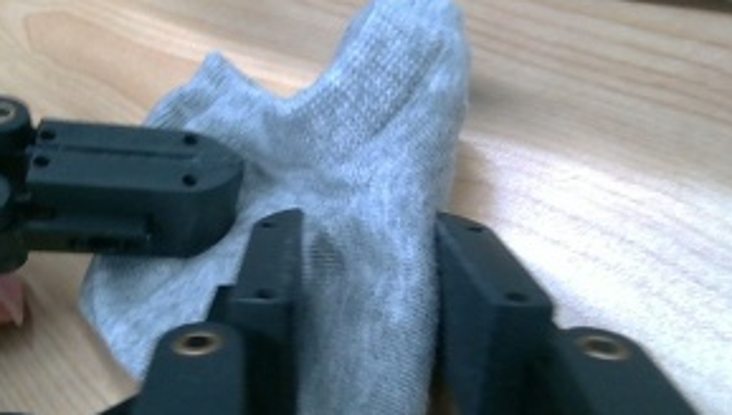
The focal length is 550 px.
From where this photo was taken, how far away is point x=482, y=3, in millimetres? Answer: about 156 millimetres
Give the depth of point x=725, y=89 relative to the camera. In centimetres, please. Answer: about 12.0 centimetres
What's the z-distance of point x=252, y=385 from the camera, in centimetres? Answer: about 7.0 centimetres
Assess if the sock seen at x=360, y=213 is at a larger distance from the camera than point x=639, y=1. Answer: no
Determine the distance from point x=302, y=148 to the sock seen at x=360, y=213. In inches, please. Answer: about 0.8 inches
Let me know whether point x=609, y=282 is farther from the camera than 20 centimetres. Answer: no
